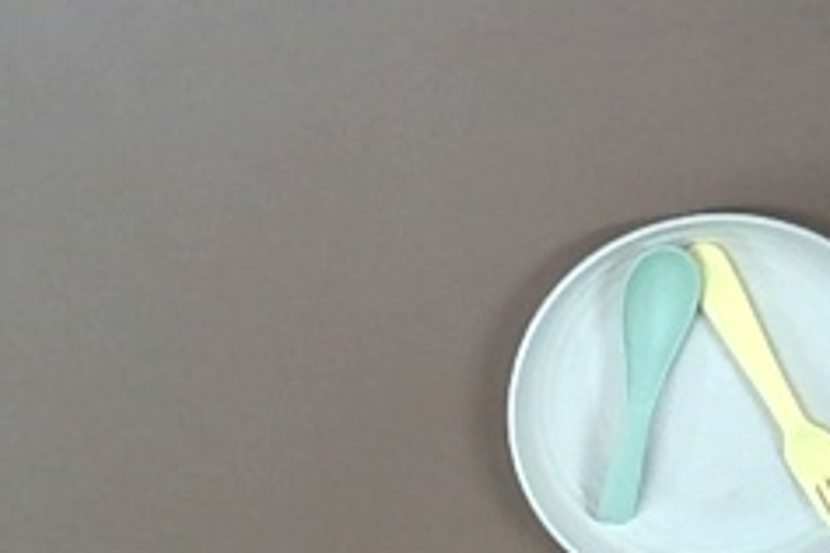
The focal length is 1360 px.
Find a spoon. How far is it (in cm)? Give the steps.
Position in the image: (667, 281)
Edge pixels: (633, 516), (667, 249)
Size in the image = sqrt((667 - 633)^2 + (516 - 249)^2) = 269 px
Actual size: about 13.6 cm
Distance from the camera = focal length * actual size / size in the image = 1360 * 13.6 / 269 = 68.8 cm
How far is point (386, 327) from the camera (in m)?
0.663
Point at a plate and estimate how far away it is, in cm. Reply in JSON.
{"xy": [730, 533], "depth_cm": 67.5}
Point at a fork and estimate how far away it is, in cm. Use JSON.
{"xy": [814, 456], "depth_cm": 66.0}
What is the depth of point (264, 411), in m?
0.673
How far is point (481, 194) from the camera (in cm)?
64.7
